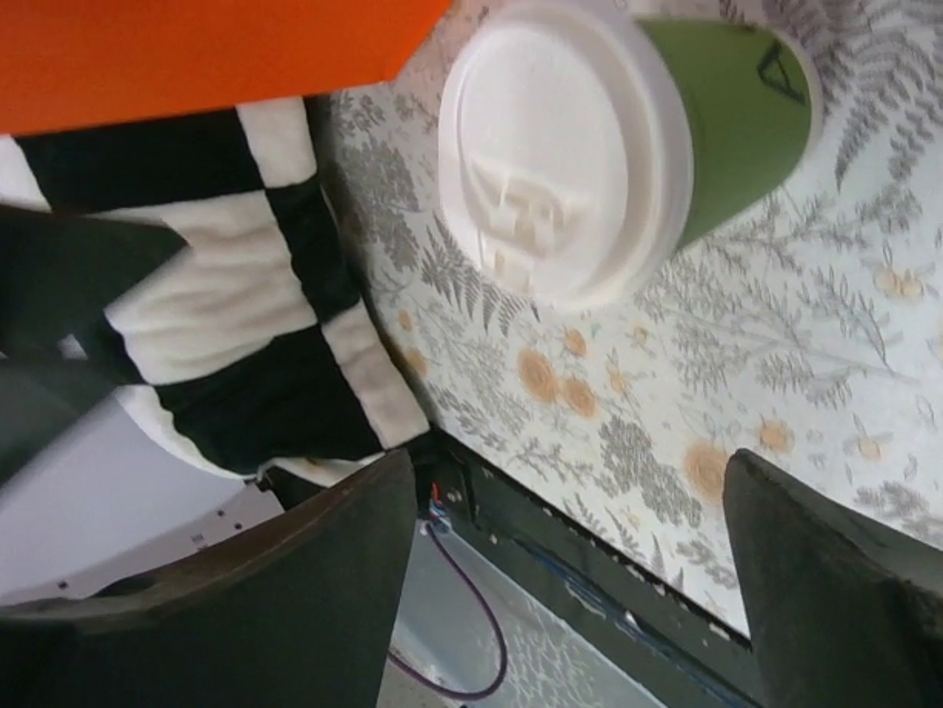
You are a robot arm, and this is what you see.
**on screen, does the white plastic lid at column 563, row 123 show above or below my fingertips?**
In the picture, the white plastic lid at column 563, row 123 is above the fingertips.

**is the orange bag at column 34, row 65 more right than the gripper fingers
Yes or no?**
no

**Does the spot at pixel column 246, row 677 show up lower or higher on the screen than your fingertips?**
In the camera image, the spot at pixel column 246, row 677 appears lower than the fingertips.

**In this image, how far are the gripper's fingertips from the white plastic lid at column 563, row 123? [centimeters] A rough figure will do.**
9 cm in a straight line.

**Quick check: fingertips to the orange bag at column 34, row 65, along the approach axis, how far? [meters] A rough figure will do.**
That'd be 0.19 m.

